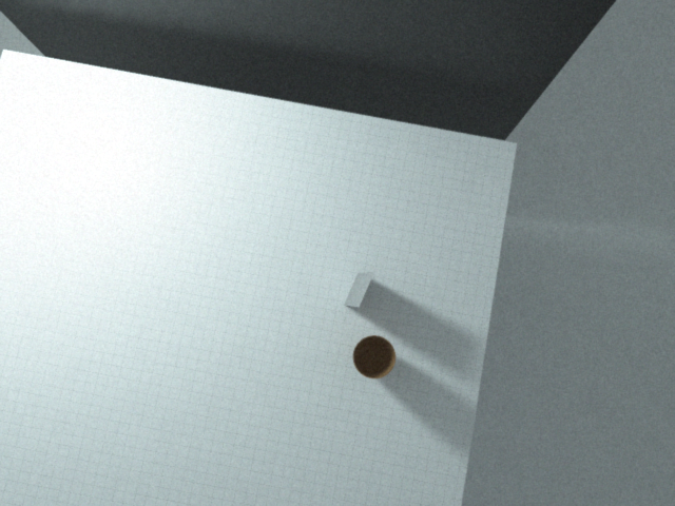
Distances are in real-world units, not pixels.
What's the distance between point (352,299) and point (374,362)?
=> 0.124 metres
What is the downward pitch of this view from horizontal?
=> 81°
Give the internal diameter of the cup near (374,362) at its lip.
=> 0.069 metres
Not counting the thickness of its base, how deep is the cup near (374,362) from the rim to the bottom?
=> 0.090 metres
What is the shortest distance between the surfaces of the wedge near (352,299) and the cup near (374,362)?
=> 0.050 metres
